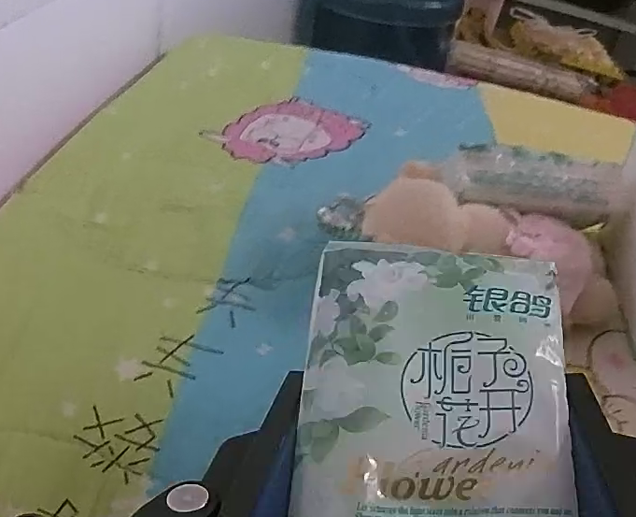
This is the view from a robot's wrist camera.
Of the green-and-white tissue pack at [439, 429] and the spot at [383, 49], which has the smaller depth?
The green-and-white tissue pack at [439, 429].

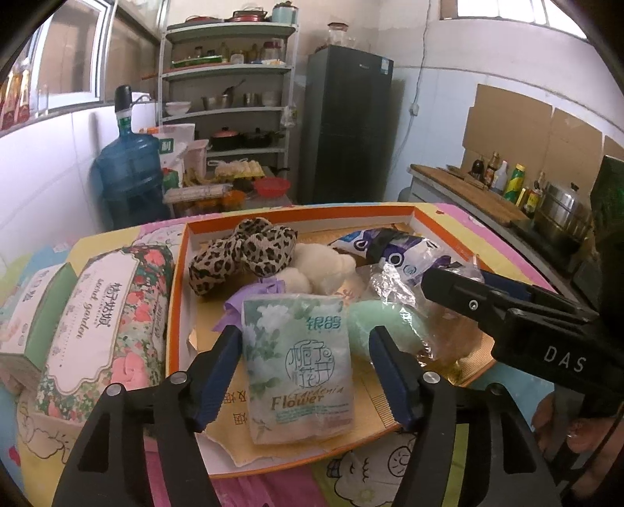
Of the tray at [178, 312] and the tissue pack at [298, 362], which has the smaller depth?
The tissue pack.

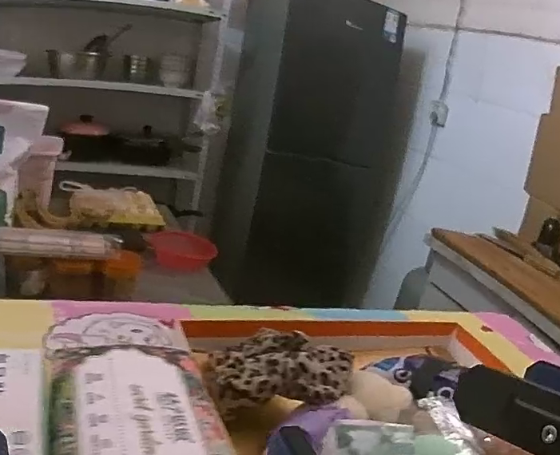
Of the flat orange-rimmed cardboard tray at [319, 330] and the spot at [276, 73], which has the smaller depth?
The flat orange-rimmed cardboard tray at [319, 330].

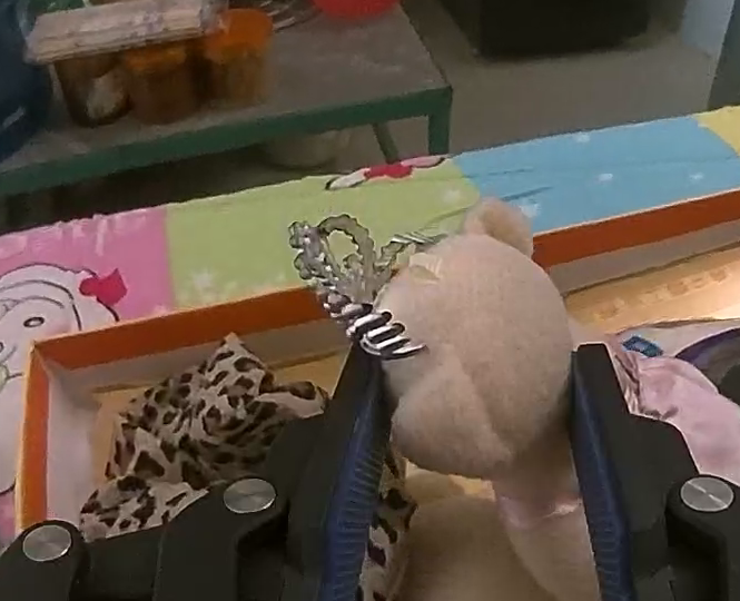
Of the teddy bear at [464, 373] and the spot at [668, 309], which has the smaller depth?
The teddy bear at [464, 373].

